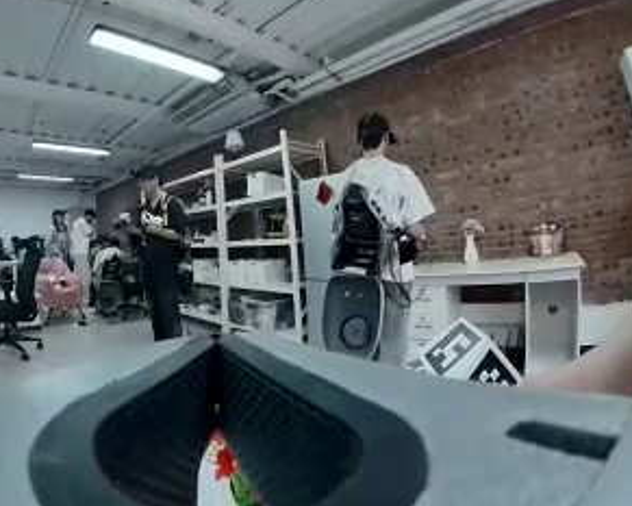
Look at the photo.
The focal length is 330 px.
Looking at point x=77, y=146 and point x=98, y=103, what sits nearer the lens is point x=98, y=103.
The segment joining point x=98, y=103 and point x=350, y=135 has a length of 303cm.
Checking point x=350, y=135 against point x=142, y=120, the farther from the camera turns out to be point x=142, y=120.
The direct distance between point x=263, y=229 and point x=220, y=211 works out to 57cm.
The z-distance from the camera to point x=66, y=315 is 371cm.
